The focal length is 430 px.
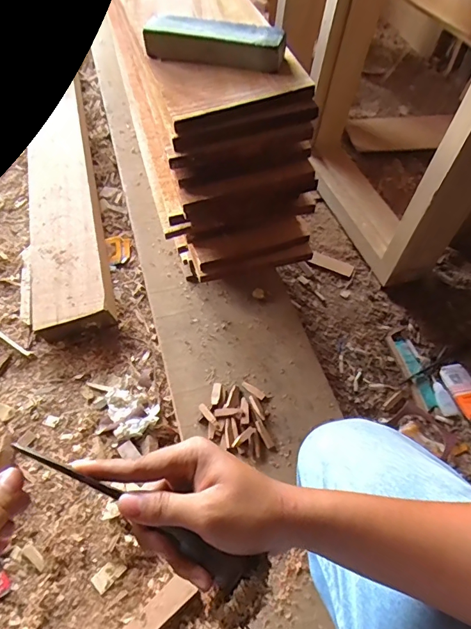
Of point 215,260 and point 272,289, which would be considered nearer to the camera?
point 215,260

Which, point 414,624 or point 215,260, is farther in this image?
point 215,260

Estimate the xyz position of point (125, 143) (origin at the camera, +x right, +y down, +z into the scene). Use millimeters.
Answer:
(-289, -451, 1127)

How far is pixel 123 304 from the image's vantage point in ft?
2.96

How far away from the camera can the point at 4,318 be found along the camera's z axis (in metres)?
0.90

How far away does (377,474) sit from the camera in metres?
0.42

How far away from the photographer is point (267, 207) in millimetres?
675

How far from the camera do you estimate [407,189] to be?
3.536 feet

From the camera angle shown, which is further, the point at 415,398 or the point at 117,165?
the point at 117,165

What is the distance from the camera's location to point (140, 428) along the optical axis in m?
0.74

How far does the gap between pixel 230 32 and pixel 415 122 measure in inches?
34.78

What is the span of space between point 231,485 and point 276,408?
47.0cm

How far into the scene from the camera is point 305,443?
1.602 feet

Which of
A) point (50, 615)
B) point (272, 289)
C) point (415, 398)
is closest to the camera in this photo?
point (50, 615)

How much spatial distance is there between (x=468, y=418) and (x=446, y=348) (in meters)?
0.14

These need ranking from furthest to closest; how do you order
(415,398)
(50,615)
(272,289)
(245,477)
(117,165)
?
(117,165) → (272,289) → (415,398) → (50,615) → (245,477)

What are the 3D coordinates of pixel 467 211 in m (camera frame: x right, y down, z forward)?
(0.463, -0.206, 0.859)

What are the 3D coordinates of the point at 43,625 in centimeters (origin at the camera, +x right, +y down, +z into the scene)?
(-27.3, 44.3, 61.6)

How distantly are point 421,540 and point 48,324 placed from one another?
0.73 m

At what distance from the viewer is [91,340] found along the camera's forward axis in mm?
863

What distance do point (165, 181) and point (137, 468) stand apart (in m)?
0.47

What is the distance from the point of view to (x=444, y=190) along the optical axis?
0.82 meters

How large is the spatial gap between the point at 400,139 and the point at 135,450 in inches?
41.96
